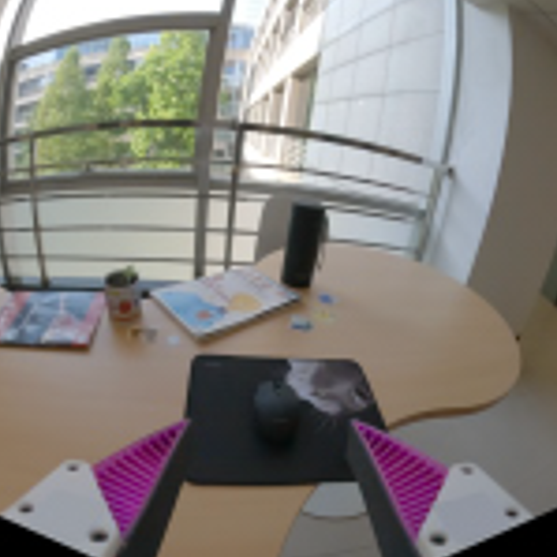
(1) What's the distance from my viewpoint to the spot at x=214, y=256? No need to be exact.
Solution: about 7 ft
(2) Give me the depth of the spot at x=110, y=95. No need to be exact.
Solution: about 5 ft
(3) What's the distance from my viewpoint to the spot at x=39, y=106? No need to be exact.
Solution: about 5 ft
